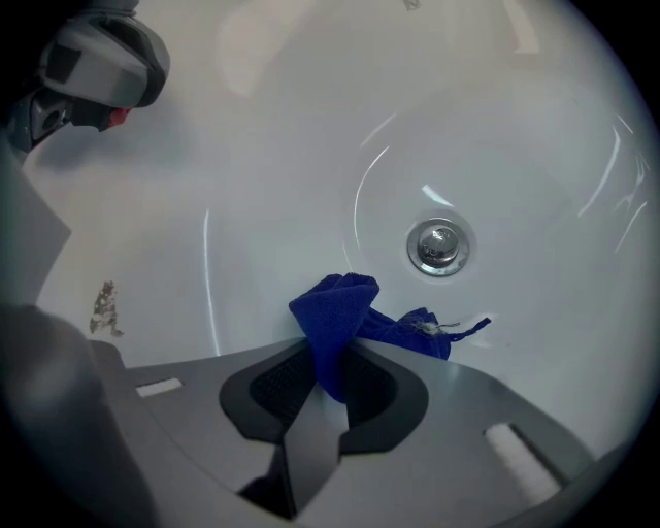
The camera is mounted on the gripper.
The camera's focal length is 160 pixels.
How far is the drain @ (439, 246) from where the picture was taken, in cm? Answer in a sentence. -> From the viewpoint of this photo, the drain @ (439, 246) is 16.1 centimetres away.
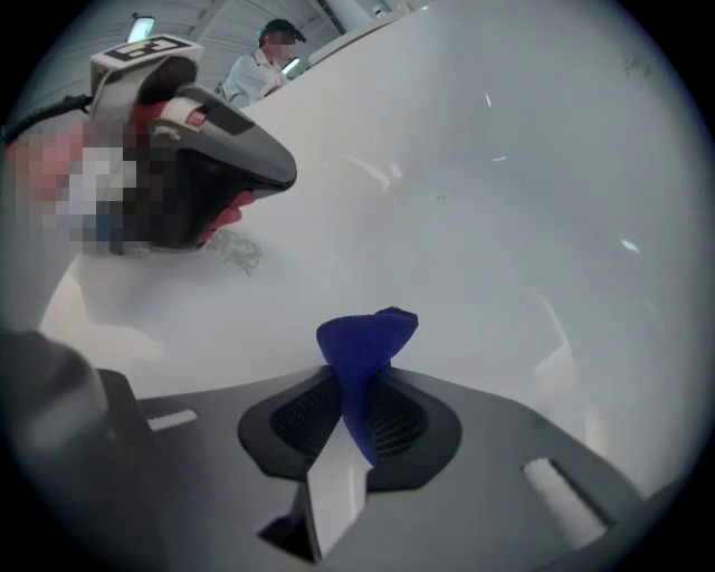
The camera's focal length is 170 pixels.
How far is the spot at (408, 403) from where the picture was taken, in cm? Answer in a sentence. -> From the viewpoint of this photo, the spot at (408, 403) is 6.5 centimetres away.
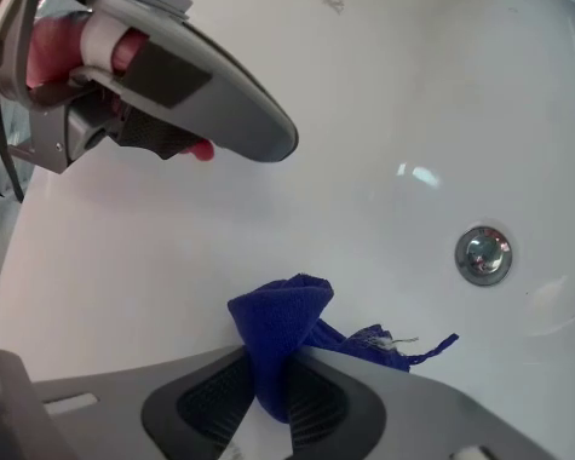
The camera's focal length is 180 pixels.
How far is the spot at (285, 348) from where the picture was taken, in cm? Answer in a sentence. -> From the viewpoint of this photo, the spot at (285, 348) is 8.5 centimetres away.
